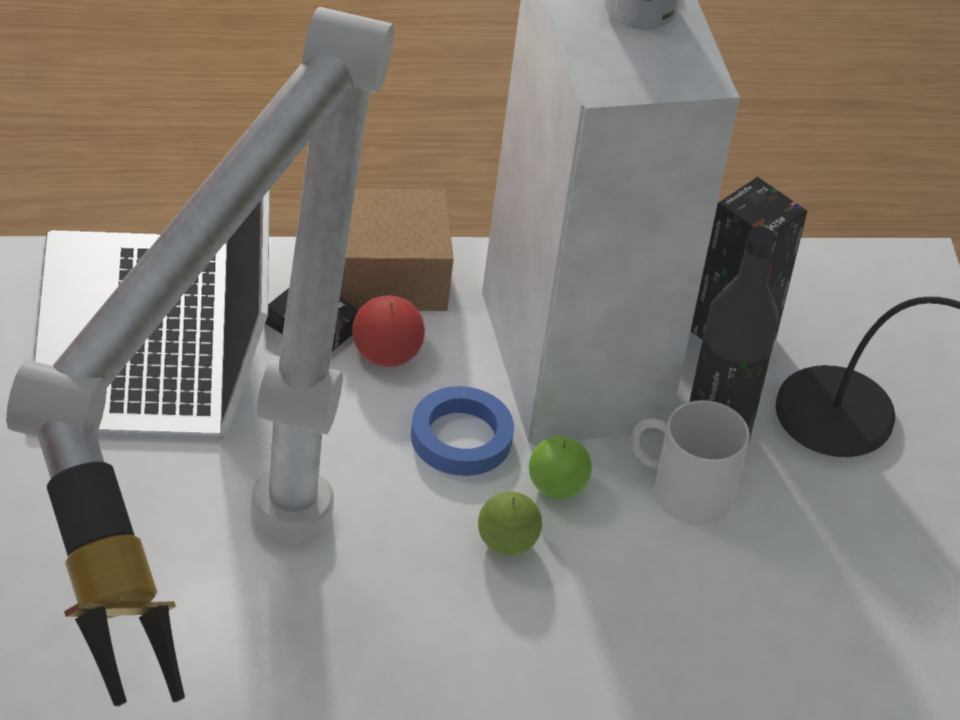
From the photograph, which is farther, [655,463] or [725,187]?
[725,187]

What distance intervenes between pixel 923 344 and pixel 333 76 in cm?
95.4

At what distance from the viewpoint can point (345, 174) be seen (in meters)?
2.650

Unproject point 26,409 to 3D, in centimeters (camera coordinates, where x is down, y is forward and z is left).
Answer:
(4.4, 246.0, 40.7)

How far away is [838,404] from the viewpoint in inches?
122.09

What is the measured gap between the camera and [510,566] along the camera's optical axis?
2.918 meters

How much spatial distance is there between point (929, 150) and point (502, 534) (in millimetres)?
1865

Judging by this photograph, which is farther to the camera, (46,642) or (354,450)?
(354,450)

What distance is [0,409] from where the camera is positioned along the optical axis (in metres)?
3.006

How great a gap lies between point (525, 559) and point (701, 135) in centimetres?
50.2

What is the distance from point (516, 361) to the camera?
3.066m

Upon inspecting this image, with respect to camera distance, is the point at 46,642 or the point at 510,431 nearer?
the point at 46,642

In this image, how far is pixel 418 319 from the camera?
10.094 feet

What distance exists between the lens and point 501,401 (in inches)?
120.22

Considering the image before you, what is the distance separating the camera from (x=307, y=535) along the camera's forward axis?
9.519 ft

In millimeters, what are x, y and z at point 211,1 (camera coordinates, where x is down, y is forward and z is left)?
(-604, 4618, 453)

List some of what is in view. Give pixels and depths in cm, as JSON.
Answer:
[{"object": "mug", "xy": [697, 460], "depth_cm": 291.5}, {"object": "bottle", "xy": [740, 334], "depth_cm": 292.6}]

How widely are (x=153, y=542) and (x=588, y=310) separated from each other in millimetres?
522
